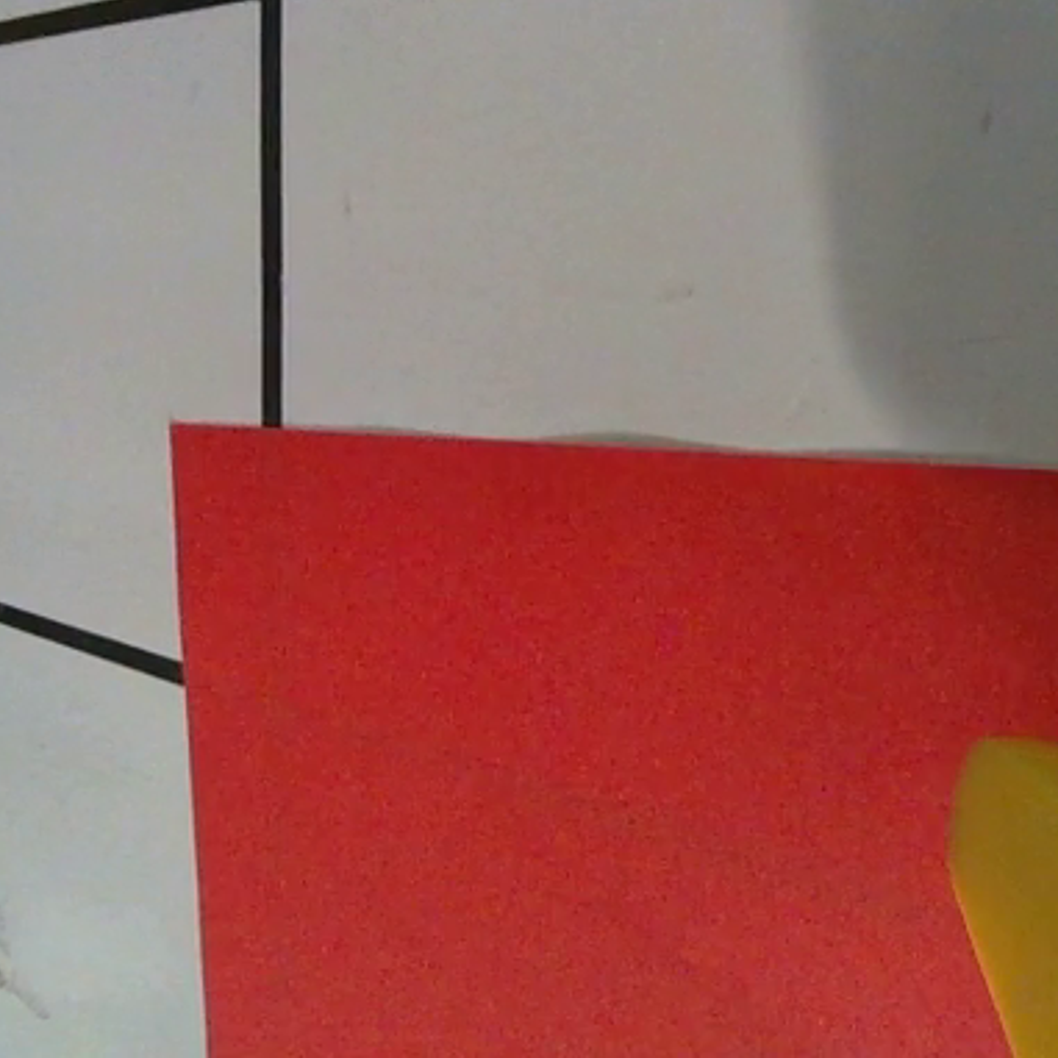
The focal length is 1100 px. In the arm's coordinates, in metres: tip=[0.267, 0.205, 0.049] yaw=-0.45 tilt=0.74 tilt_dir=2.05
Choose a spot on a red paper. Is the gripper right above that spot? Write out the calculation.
Red paper: at (581, 740)
Spot straight below the gripper: (633, 691)
Error right in the picture ≈ -0.007 m
Error up in the picture ≈ -0.007 m
Picture right, in the arm's axes = (cos(yaw), sin(yaw)) = (cos(-0.45), sin(-0.45)) = (0.900, -0.435)
Picture up, in the arm's axes = (-sin(yaw), cos(yaw)) = (0.435, 0.900)
Move = error right × picture right + error up × picture up = -0.007 × (0.900, -0.435) + (-0.007) × (0.435, 0.900) = (-0.009, -0.003) m
New position = tip + move = (0.267, 0.205) + (-0.009, -0.003) = (0.258, 0.202) m
Length of the move = √((-0.009)² + (-0.003)²) = 0.009 m
Lined up (within 0.02 m)? 0.009 < 0.02, so yes
